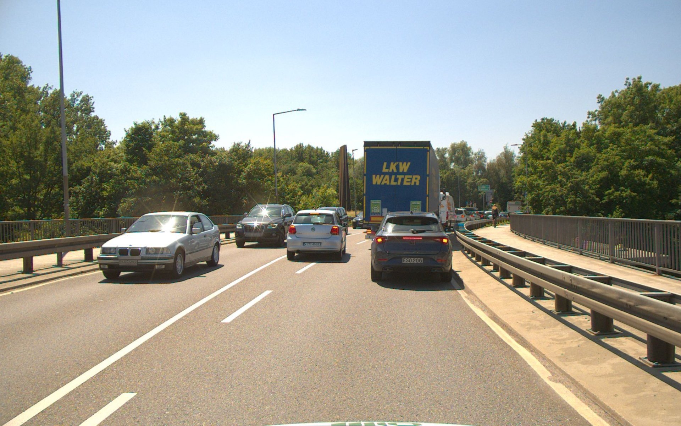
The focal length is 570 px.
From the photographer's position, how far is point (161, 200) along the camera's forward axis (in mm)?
42098

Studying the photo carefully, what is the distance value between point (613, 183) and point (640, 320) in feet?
194

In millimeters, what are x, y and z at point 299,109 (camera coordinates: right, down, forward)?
(-3497, -7203, 43477)

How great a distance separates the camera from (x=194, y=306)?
28.8 feet

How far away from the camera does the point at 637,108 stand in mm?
70138

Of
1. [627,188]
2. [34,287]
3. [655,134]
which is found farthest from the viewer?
[655,134]

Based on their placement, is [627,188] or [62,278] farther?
[627,188]

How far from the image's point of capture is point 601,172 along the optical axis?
5249cm

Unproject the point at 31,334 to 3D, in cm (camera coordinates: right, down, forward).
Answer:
(-375, 142, 682)

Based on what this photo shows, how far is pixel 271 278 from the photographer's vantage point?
1243 centimetres

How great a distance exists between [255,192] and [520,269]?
121 feet

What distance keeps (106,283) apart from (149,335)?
200 inches

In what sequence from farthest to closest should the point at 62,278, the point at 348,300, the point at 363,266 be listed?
the point at 363,266, the point at 62,278, the point at 348,300

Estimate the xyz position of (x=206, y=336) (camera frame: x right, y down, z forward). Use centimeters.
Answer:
(-166, 143, 683)

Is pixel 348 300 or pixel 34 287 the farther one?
pixel 34 287

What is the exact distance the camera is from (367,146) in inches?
879

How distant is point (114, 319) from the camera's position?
7.86 m

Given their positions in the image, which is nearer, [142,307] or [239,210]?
[142,307]

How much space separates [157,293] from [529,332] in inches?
250

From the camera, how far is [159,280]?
11804 mm

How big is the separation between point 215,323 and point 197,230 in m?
6.32

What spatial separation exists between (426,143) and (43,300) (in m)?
15.5

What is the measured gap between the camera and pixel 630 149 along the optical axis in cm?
5965
